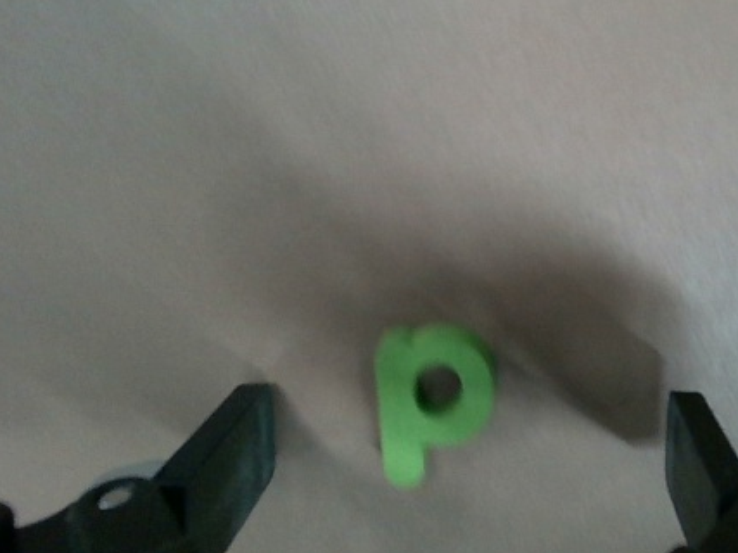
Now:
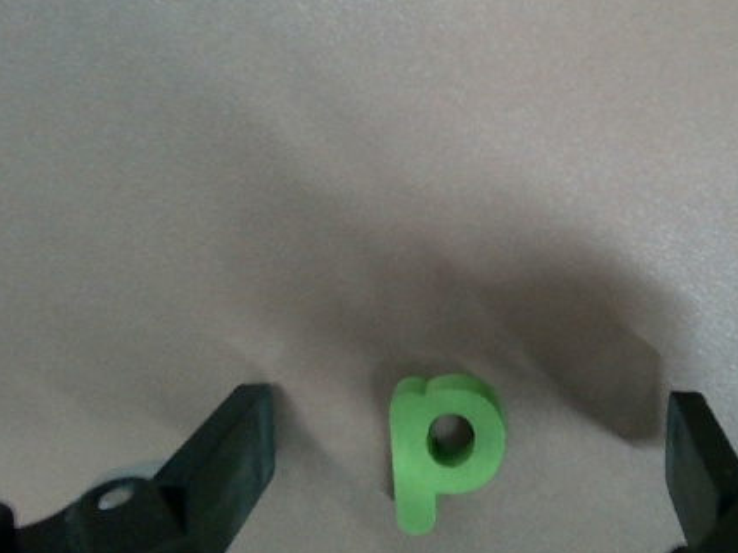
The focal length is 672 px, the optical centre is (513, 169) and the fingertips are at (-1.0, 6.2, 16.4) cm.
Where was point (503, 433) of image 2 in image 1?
[490, 385]
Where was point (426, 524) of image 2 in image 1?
[414, 475]
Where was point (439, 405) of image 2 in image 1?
[426, 354]
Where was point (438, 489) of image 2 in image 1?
[425, 441]
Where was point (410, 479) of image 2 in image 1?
[397, 430]
